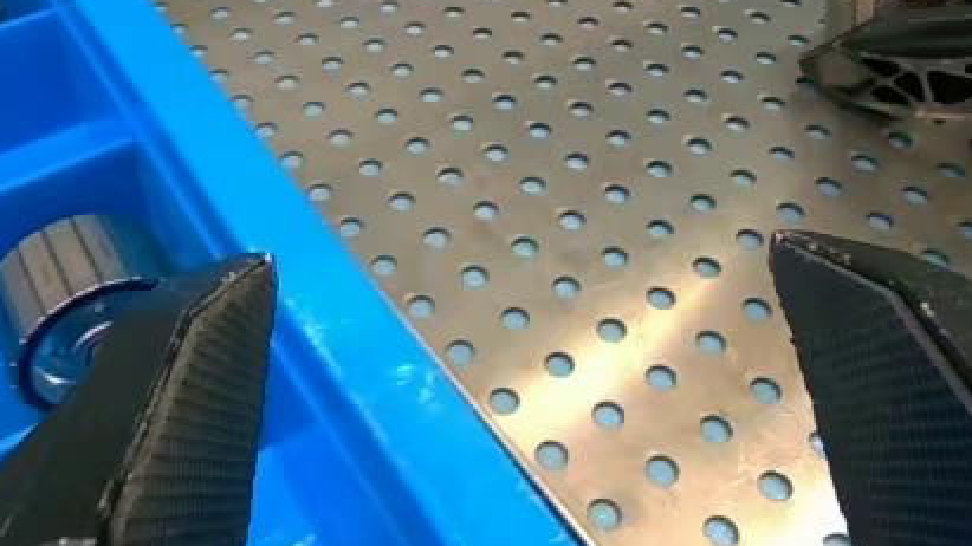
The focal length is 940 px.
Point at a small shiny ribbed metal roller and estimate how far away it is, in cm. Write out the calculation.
Pixel: (69, 280)
Endpoints: (5, 363), (121, 220)
Apparent size = sqrt((121 - 5)**2 + (363 - 220)**2) = 184 px
Physical size ~ 3.4 cm
Distance = focal length * physical size / apparent size = 940 * 3.4 / 184 = 17.4 cm
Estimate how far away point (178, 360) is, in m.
0.078
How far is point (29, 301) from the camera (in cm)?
17.4
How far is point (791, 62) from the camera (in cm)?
28.5
